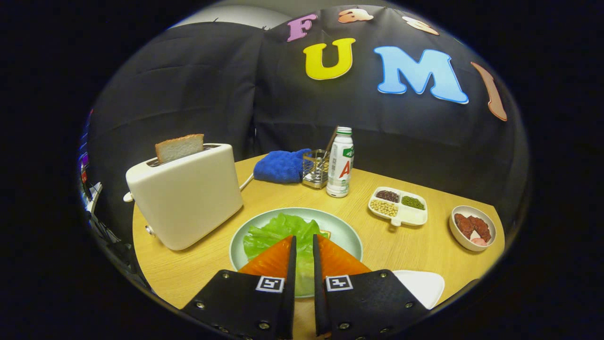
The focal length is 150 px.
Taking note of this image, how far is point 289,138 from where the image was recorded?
0.843m

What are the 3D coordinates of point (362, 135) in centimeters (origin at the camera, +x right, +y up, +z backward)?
(22.4, 18.6, -56.6)

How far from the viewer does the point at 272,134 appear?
922mm

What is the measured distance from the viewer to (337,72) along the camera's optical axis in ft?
1.739

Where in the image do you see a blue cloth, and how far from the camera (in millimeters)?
(280,166), 514 millimeters

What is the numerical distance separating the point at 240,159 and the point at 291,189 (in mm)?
738

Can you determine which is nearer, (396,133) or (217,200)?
(217,200)

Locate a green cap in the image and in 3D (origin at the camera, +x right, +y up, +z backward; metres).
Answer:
(343, 131), at (0.093, 0.127, -0.360)

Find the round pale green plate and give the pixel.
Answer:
[347,231]

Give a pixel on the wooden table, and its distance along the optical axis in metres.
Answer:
(197, 268), 0.166 metres

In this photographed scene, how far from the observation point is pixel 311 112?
693 millimetres

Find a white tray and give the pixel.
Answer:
(422, 285)

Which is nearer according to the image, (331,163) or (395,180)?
(331,163)

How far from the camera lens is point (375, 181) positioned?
523 millimetres

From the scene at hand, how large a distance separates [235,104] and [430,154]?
109.8cm

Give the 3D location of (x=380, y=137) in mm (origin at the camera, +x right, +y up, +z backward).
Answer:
(280, 167, -520)

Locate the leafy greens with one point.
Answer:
[278,231]

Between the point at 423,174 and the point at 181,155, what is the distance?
2.323 feet

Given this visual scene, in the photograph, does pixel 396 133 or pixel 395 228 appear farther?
pixel 396 133

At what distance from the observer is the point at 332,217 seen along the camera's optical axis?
294 mm

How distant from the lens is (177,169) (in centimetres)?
17.2

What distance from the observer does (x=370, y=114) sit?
1.680ft

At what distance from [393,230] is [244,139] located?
1060 millimetres
